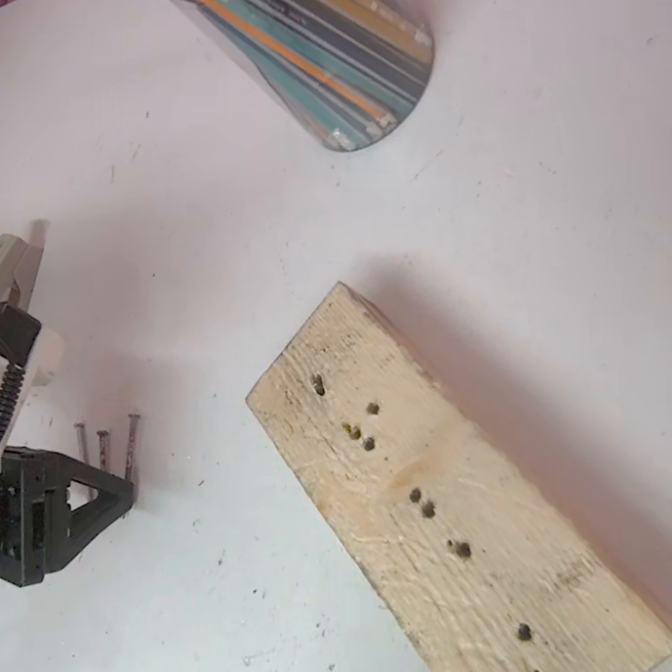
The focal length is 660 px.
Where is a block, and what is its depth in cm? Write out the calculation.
Location: (457, 521)
Edges: (376, 592), (513, 461)
Span in the image = sqrt((513 - 376)^2 + (592 - 461)^2) = 190 px
Physical span ≈ 7.9 cm
Distance from the camera = focal length * physical span / span in the image = 660 * 7.9 / 190 = 27.4 cm
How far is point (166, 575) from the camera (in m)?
0.425
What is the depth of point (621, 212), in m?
0.293
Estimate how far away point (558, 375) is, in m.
0.297
